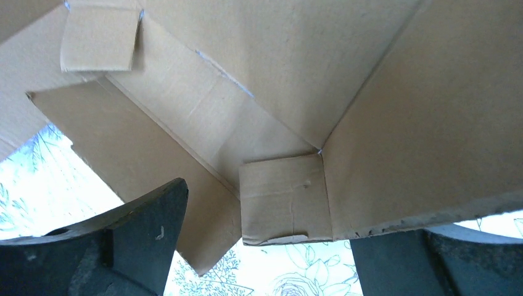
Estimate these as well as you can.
Question: Advance the TCP 5.6 cm along its approach direction: would it remain short of the cardboard at 100,27?
Answer: Yes

Question: Where does the cardboard at 100,27 sit, left or right, with respect to the gripper?
Answer: left

